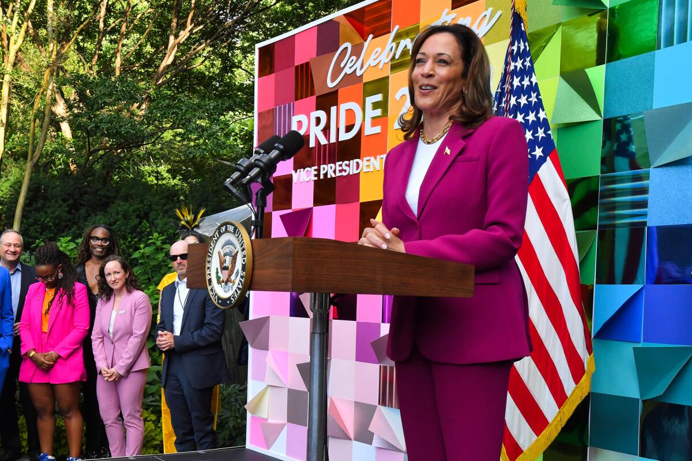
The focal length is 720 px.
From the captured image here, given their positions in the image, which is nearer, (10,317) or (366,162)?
(366,162)

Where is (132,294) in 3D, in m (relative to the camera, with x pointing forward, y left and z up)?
(5.21, 1.55, -0.47)

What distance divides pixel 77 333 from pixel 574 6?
3.98m

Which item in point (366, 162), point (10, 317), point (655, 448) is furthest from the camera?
point (10, 317)

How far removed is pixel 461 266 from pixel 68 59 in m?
13.6

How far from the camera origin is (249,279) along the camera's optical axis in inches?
53.2

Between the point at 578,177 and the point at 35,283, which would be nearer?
the point at 578,177

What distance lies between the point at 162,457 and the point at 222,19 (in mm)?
12425

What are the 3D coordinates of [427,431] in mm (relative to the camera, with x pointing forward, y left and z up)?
(1569, -177, -440)

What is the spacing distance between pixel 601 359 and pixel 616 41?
140cm

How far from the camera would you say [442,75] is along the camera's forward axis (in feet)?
5.41

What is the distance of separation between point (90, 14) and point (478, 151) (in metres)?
14.4

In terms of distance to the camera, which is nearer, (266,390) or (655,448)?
(655,448)

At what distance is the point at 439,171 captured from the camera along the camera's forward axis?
1597 millimetres

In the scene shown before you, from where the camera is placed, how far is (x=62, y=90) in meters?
13.7

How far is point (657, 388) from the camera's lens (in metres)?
2.86

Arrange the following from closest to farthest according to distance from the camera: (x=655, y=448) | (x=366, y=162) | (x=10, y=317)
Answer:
(x=655, y=448) < (x=366, y=162) < (x=10, y=317)

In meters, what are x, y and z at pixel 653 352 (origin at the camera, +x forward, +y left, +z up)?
(2.87, -1.23, -0.49)

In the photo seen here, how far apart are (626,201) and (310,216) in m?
2.12

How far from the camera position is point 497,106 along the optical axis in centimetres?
317

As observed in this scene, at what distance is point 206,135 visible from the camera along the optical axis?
525 inches

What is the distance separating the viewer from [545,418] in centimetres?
301

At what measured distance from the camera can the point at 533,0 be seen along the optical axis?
3.46 meters
